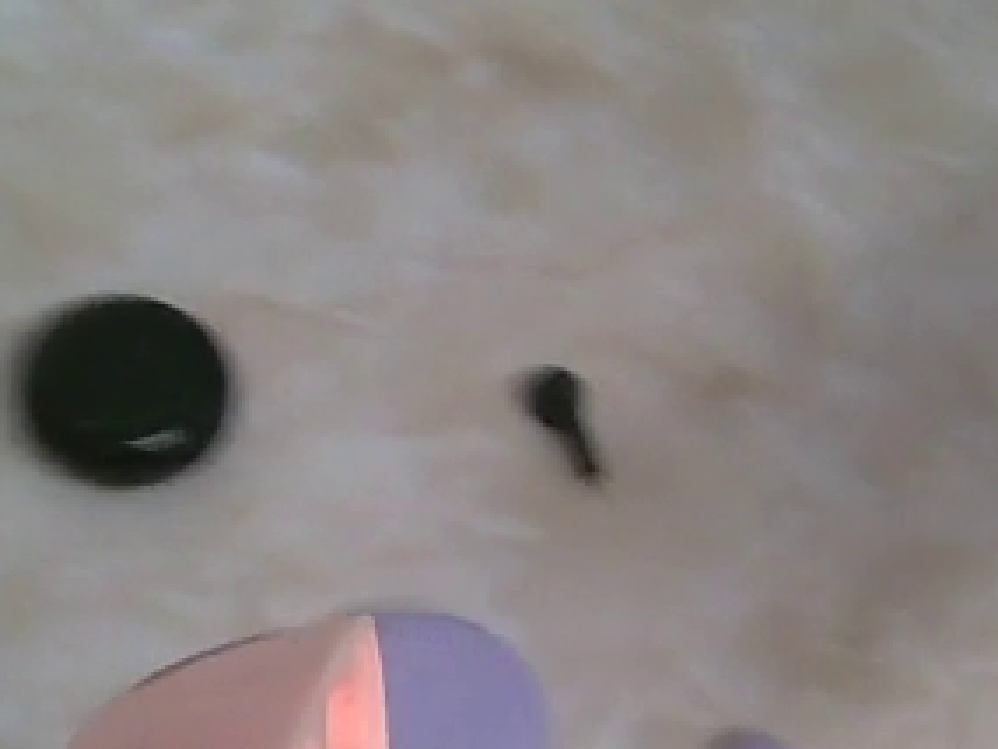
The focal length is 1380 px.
Query: Find the true width of the black disc. [inches] Number only.
Result: 1.8
Query: What distance is the black disc from the camera at? [inches] Number only.
Result: 12.1
